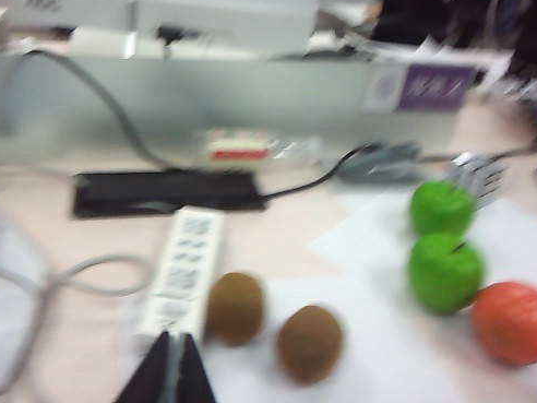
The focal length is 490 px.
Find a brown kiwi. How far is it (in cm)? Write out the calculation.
Location: (310, 338)
Edge pixels: (285, 369), (336, 319)
Apparent size = √((336 − 285)² + (369 − 319)²) = 71 px
Actual size ≈ 6.2 cm
Depth = focal length × actual size ÷ apparent size = 490 × 6.2 ÷ 71 = 42.8 cm
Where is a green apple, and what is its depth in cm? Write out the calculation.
Location: (446, 269)
Edge pixels: (446, 233), (446, 312)
Apparent size = 312 − 233 = 79 px
Actual size ≈ 8.3 cm
Depth = focal length × actual size ÷ apparent size = 490 × 8.3 ÷ 79 = 51.5 cm
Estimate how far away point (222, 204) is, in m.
0.675
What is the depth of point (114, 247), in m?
0.584
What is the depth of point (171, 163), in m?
0.772
